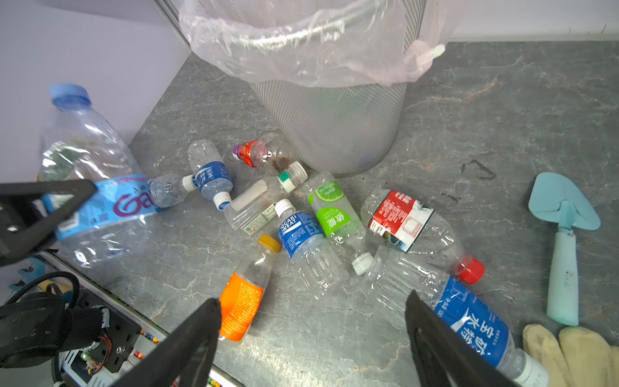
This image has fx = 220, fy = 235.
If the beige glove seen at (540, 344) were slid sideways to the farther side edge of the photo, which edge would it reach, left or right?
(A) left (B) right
(A)
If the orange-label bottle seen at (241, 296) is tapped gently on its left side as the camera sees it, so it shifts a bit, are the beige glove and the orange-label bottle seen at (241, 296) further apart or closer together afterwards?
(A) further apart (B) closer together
(B)
